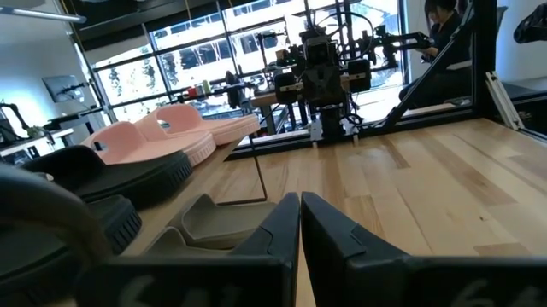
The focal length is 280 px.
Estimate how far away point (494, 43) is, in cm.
61.5
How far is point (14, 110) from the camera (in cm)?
310.3
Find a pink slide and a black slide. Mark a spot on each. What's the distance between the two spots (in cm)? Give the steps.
Pink slide: at (130, 148), depth ≈ 38.4 cm
Black slide: at (147, 180), depth ≈ 24.2 cm
Difference across the image ≈ 9.5 cm
Depth difference = 38.4 − 24.2 = 14.2 cm
Total distance = √(difference across the image² + depth difference²) = √(9.5² + 14.2²) = 17.1 cm
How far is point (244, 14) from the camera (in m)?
4.165
